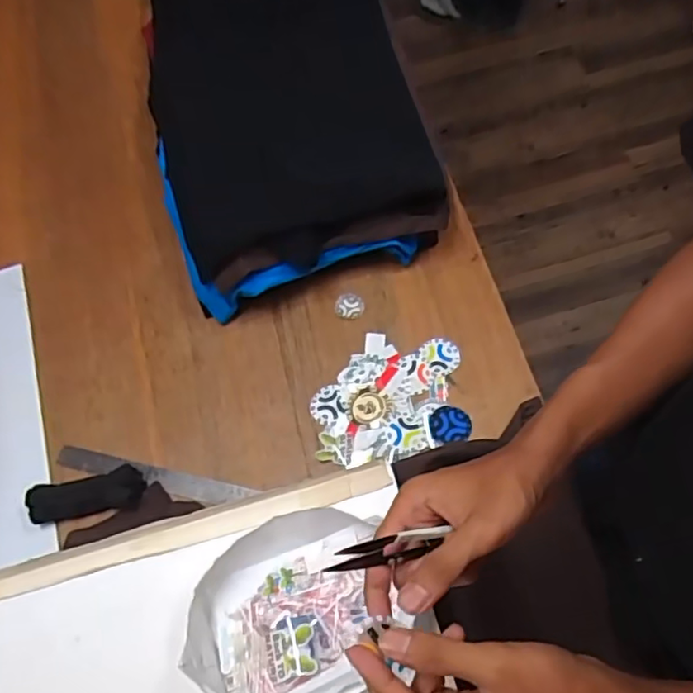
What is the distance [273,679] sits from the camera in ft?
1.636

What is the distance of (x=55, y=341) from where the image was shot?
0.898 meters

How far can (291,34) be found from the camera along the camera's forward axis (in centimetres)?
117.1

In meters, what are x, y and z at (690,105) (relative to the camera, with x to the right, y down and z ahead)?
(1.141, -0.794, 1.981)

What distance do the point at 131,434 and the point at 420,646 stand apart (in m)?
0.592

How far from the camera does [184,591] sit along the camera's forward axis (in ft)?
1.818

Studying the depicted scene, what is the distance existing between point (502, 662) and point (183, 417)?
599 millimetres

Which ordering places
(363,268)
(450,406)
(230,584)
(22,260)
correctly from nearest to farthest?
(230,584) < (450,406) < (363,268) < (22,260)

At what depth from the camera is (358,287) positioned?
864 mm

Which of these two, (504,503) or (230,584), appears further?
(230,584)

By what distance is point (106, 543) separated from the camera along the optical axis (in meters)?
0.600

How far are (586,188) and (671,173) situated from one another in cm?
26.4

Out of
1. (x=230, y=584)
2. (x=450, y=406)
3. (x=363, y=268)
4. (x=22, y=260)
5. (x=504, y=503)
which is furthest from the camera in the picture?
(x=22, y=260)

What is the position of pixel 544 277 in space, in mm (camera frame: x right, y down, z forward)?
(560, -190, 1689)

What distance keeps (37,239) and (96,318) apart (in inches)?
6.01

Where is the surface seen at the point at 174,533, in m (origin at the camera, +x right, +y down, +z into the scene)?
(-0.155, 0.175, 0.585)

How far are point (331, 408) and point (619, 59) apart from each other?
1.917 metres

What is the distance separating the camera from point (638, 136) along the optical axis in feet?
6.245

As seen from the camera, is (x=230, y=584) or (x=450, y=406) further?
(x=450, y=406)

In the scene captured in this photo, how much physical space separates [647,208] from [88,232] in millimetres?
1499

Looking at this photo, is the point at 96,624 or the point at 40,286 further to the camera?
the point at 40,286

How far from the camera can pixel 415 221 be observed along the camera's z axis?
2.662 feet

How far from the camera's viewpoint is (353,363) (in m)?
0.810
